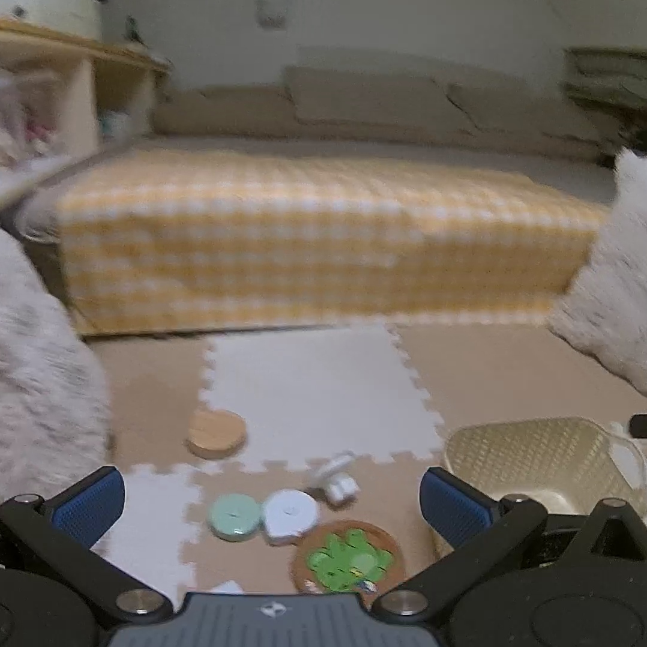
After a pan to centre the basket seen at (561, 463) that stops halfway, on which side of centre does the basket seen at (561, 463) remain, left or right? -> right
Measuring x from the photo's centre, increasing to the left, is the wooden disc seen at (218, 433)'s horizontal error positive or negative? -> positive
Which side edge of the image is the wooden disc not close to, right or left? -> right
Is the claim 'the fluffy cushion seen at (631, 298) is not on the right side of the photo' correct? -> no
